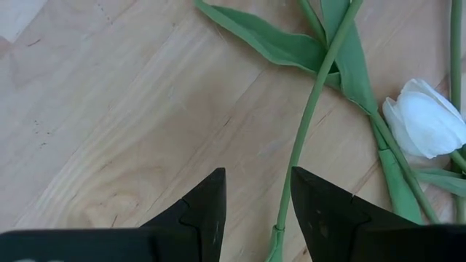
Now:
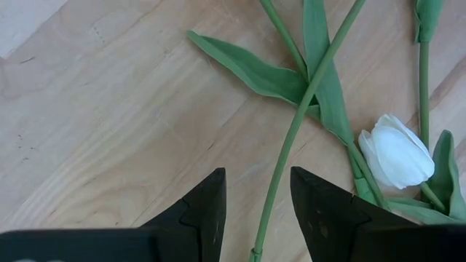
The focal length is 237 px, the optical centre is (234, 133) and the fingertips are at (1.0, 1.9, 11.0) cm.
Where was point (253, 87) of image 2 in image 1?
[268, 56]
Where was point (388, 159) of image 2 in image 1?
[417, 126]
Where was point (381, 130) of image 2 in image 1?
[409, 96]
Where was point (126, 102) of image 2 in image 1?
[136, 82]
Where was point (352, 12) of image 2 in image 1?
out of view
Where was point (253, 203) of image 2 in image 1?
[273, 180]
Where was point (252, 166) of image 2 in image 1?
[270, 141]
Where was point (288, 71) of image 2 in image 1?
[305, 37]
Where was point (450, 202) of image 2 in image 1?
out of view
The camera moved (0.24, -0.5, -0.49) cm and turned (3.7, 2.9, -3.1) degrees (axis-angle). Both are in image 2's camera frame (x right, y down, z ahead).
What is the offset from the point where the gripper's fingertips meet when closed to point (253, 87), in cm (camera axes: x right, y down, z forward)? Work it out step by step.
Match in image 1: (268, 56)
Lens distortion: small, but the parallax is too slight for a reliable depth
Depth by eye ≈ 12.1 cm
Right of the camera = (x - centre x) * depth / focal length = (253 - 234) * 12.1 / 237 = 1.0 cm
Down from the camera = (y - centre y) * depth / focal length = (87 - 133) * 12.1 / 237 = -2.3 cm
From the fingertips = (right, down, depth) - fingertips = (1.0, -2.3, 12.1) - (1.0, 1.9, 11.0) = (0.0, -4.2, 1.1) cm
Would the fingertips close on that exact spot? no
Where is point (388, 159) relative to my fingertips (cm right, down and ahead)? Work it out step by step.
Match in image 1: (417, 126)
Lens distortion: small
Corrected for the turn = (417, 126) rotated by (-3.7, -2.9, 3.1) degrees = (399, 151)
Parallax in x = 399 - 388 = 11 px
Pixels from centre = 399 - 234 = 165 px
Depth = (focal length * move right - pixels from centre * move ahead) / parallax = (237 * 0.24 - 165 * (-0.49)) / 11 = (56.88 - (-80.85)) / 11 = 137.73 / 11 = 12.5 cm
Right of the camera = (x - centre x) * depth / focal length = (388 - 234) * 12.5 / 237 = 8.1 cm
Down from the camera = (y - centre y) * depth / focal length = (159 - 133) * 12.5 / 237 = 1.4 cm
From the fingertips = (right, down, depth) - fingertips = (8.1, 1.4, 12.5) - (1.0, 1.9, 11.0) = (7.1, -0.5, 1.5) cm
Would the fingertips close on that exact spot? no
